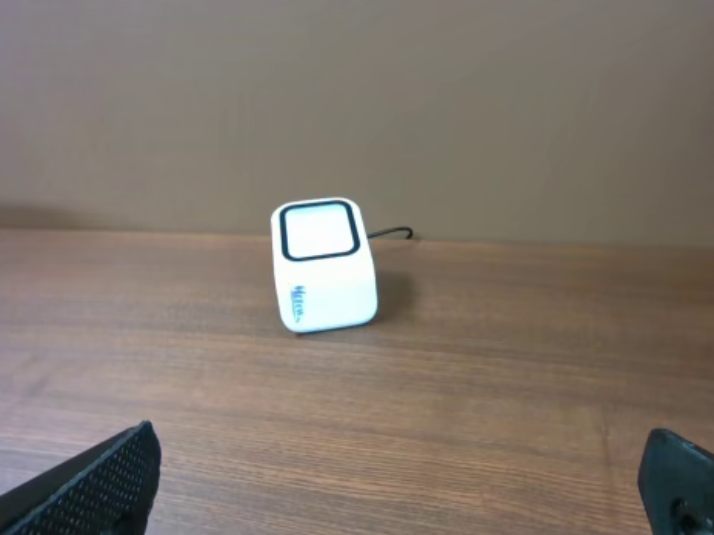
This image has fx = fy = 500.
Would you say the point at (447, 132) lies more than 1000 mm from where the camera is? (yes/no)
No
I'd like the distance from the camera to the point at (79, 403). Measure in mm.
About 405 mm
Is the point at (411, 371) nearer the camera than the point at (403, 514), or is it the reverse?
The point at (403, 514)
